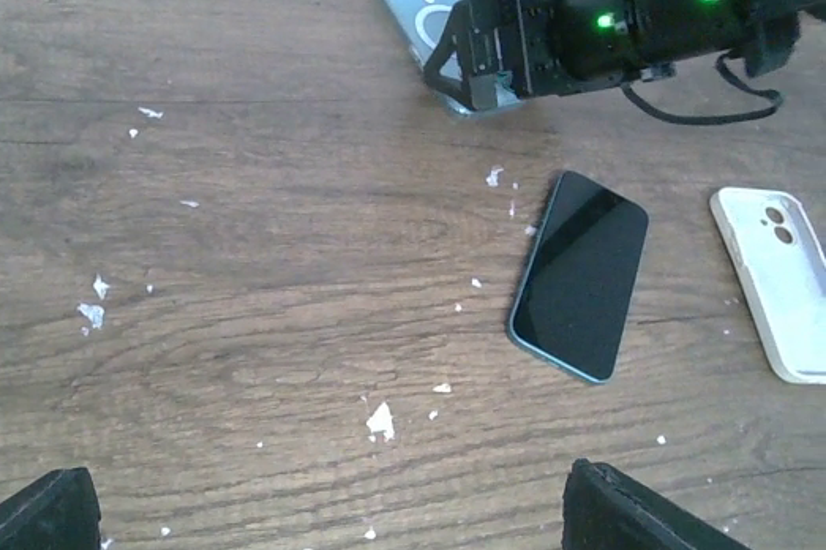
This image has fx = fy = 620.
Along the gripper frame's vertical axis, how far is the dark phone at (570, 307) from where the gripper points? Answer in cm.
11.0 down
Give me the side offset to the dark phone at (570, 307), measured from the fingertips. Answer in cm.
15.4 to the right
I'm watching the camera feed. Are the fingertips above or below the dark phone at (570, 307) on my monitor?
below
